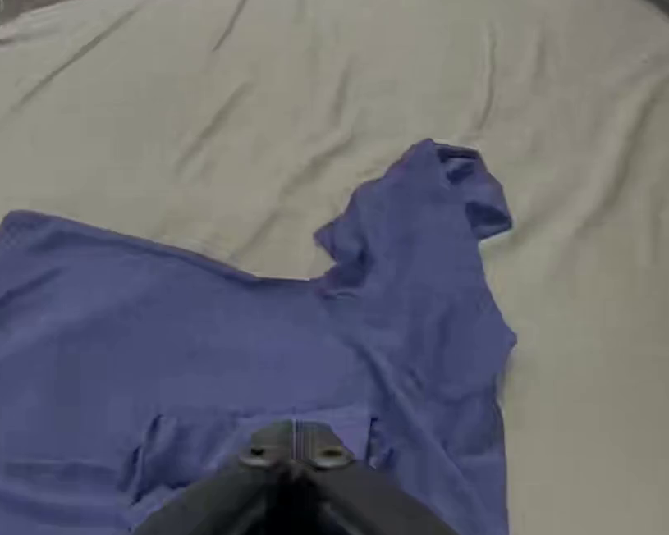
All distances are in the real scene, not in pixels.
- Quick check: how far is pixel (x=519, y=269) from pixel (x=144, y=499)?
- About 32.5 centimeters
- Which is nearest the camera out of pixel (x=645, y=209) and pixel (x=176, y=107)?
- Pixel (x=645, y=209)
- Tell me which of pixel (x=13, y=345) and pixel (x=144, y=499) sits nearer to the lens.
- Pixel (x=144, y=499)
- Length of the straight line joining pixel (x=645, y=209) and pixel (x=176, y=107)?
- About 58.5 centimeters
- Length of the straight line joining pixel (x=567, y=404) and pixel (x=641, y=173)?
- About 29.0 centimeters
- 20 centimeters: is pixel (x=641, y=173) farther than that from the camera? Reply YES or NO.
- YES
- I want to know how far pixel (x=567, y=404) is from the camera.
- About 28.9 centimeters
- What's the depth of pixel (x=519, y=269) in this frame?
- About 36.7 centimeters
